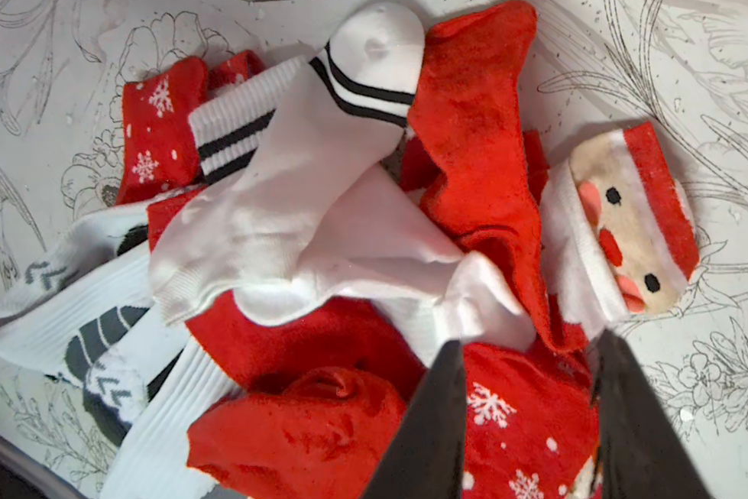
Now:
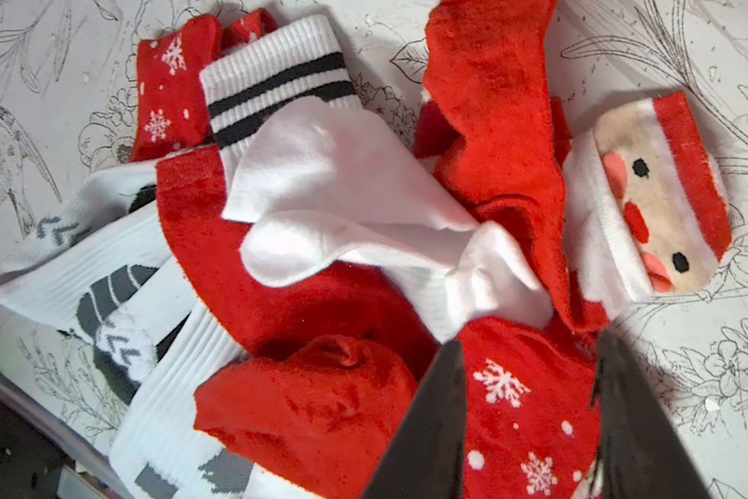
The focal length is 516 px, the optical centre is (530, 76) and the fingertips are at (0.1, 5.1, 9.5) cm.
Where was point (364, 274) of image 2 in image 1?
[355, 307]
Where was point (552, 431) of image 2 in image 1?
[538, 448]
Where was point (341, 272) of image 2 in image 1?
[333, 306]
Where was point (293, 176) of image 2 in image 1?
[284, 216]
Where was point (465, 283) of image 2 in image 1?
[452, 311]
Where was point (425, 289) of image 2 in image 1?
[413, 318]
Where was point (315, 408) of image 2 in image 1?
[311, 438]
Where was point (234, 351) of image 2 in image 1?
[226, 387]
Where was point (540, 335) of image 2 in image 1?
[524, 357]
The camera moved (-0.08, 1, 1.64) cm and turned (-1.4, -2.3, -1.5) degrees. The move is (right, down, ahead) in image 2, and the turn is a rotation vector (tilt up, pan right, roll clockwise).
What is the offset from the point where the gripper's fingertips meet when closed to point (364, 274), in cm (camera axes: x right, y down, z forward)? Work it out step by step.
In image 1: (355, 307)
Lens distortion: small, but non-square pixels can throw off triangulation
Depth ≈ 23.8 cm
Right of the camera ≈ -7.6 cm
Down from the camera ≈ 8.5 cm
From the fingertips = (right, down, depth) − fingertips = (-7.6, 8.5, 23.8) − (0.1, 5.1, 9.5) = (-7.7, 3.4, 14.3) cm
Would closing now pinch that exact spot? no
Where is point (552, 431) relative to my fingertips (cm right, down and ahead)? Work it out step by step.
In image 1: (538, 448)
Lens distortion: small
With the camera's turn undone = (538, 448) rotated by (1.4, 2.3, 1.5) degrees = (549, 430)
Shift in x = 549 − 552 = -3 px, too small to triangulate
Depth ≈ 22.2 cm
Right of the camera ≈ 1.0 cm
Down from the camera ≈ 14.2 cm
From the fingertips = (right, down, depth) − fingertips = (1.0, 14.2, 22.2) − (0.1, 5.1, 9.5) = (0.9, 9.1, 12.7) cm
Would closing now pinch that exact spot? no
